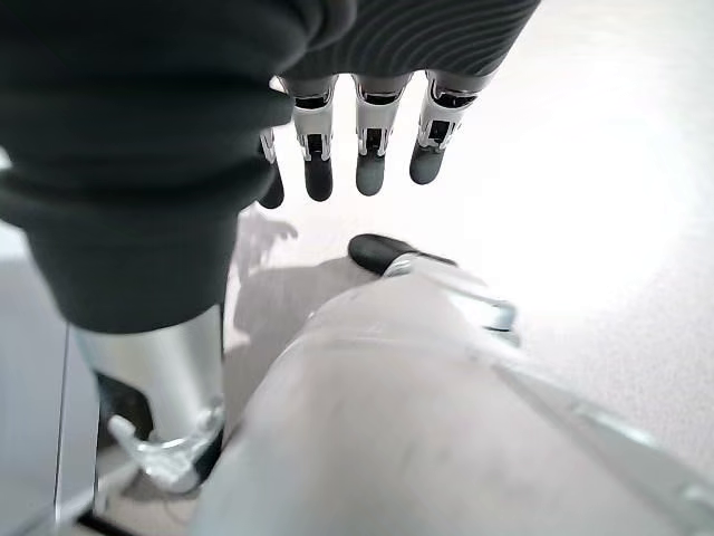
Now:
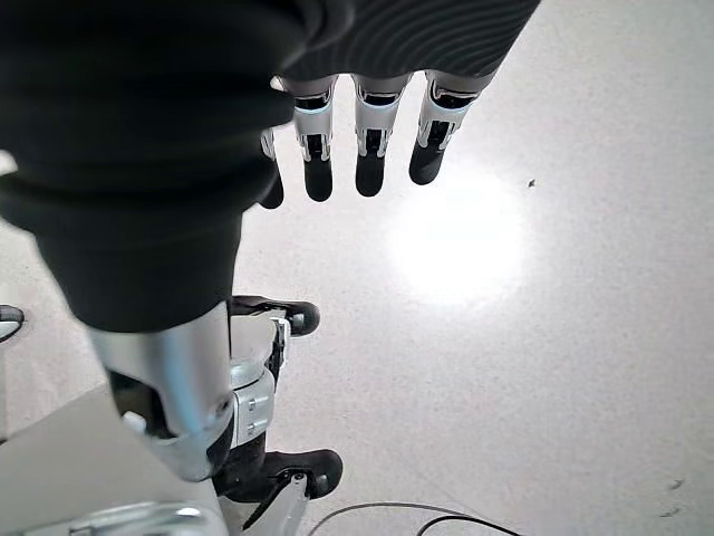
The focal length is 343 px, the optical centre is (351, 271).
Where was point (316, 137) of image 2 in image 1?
on the gripper
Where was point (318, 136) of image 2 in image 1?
on the gripper
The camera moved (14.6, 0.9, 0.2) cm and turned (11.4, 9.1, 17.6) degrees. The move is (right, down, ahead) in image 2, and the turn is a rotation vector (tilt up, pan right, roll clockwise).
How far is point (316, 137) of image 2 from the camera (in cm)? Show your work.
In image 1: it moves with the camera, so can't triangulate
Estimated depth ≈ 13.7 cm
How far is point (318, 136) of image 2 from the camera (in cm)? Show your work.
In image 1: it moves with the camera, so can't triangulate
Estimated depth ≈ 13.8 cm
